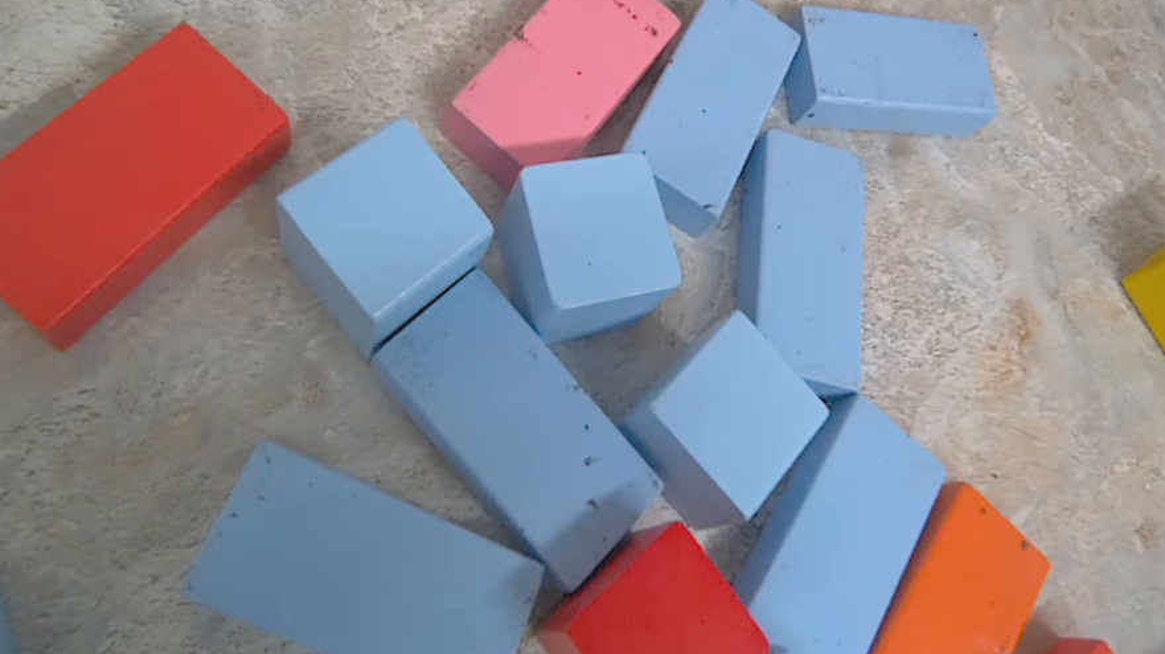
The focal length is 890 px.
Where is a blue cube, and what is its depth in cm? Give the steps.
Location: (384, 221)
Edges: (326, 164), (434, 297)
Size in the image = √((434 - 326)² + (297 - 164)²) = 171 px
Real size ≈ 3.1 cm
Distance from the camera = focal length · real size / size in the image = 890 · 3.1 / 171 = 16.1 cm
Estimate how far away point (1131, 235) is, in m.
0.269
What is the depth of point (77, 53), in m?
0.186
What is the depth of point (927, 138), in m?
0.254
